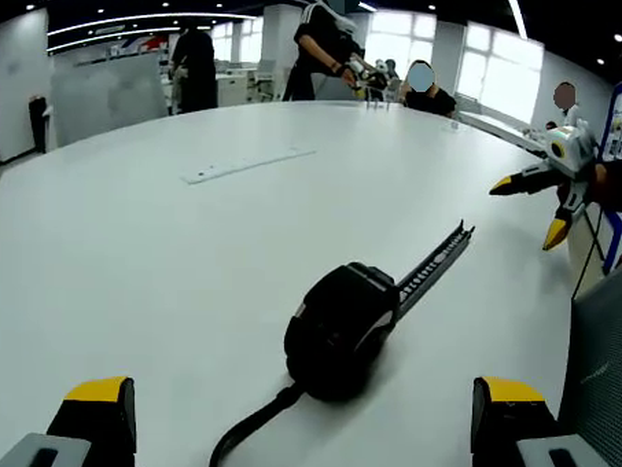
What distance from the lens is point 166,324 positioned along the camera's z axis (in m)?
0.220

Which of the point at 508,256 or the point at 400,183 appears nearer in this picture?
the point at 508,256

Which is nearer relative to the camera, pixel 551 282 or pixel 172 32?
pixel 551 282

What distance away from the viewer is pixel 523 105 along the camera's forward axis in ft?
11.957

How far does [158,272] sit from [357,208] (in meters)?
0.289

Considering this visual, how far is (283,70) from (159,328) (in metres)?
5.655

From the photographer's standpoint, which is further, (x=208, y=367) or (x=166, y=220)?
(x=166, y=220)

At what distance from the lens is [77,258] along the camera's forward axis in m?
0.266

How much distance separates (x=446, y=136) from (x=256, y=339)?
1181 millimetres

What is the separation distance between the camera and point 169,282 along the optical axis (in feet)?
0.862

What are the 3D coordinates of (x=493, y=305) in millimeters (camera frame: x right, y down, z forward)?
(210, 81, 280)

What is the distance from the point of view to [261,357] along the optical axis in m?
0.209

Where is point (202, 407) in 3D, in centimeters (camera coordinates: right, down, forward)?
(-7.7, 12.0, 16.6)

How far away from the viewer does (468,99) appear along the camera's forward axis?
4169mm

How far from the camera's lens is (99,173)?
1.536 ft

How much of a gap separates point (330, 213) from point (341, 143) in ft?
1.253

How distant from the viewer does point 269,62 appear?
4.723 meters

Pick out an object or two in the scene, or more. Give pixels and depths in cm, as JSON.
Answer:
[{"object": "table", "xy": [330, 210], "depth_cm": 41.2}, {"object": "case", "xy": [341, 327], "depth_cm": 15.4}]
